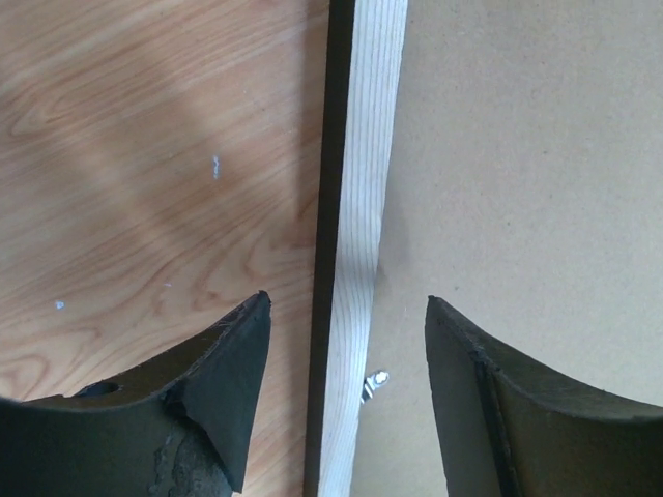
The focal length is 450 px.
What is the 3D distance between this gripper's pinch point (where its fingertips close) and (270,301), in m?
0.03

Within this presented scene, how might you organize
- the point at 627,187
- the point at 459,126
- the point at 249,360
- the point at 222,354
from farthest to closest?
the point at 627,187 > the point at 459,126 > the point at 249,360 > the point at 222,354

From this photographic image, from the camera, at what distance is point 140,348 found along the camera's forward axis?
15.5 cm

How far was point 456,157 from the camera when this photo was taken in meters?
0.16

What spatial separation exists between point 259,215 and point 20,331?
0.08 metres

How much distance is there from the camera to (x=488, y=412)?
0.266 feet

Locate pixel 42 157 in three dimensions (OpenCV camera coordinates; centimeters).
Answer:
(-7.8, -2.4, 12.3)

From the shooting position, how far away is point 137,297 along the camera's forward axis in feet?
0.48

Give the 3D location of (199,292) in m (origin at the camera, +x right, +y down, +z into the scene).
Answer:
(-0.045, 0.015, 0.154)

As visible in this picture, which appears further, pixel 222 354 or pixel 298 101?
pixel 298 101

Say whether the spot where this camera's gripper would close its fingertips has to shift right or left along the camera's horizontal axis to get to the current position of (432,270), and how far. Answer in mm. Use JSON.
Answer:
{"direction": "right", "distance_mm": 37}

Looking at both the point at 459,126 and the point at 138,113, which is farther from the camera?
the point at 459,126

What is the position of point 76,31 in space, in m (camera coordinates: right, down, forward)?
(-0.064, -0.055, 0.115)

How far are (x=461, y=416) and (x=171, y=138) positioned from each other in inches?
4.26

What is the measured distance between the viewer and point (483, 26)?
147 millimetres

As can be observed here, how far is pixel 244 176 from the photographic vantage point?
14.3cm

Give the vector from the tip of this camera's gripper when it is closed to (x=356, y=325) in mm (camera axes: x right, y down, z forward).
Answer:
(5, 12, 28)

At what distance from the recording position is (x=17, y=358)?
0.14 meters

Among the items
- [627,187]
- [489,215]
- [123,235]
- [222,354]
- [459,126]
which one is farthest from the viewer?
[627,187]

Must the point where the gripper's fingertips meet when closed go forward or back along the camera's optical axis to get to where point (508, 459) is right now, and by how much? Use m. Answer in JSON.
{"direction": "back", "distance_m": 0.077}

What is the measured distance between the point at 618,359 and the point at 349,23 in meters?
0.25

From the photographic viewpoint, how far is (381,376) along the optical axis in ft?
0.65

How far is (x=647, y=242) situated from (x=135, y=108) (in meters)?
0.24

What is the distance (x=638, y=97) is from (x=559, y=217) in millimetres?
58

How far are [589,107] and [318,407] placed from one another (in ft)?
0.55

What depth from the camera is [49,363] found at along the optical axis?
0.482ft

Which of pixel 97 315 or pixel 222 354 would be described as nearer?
pixel 222 354
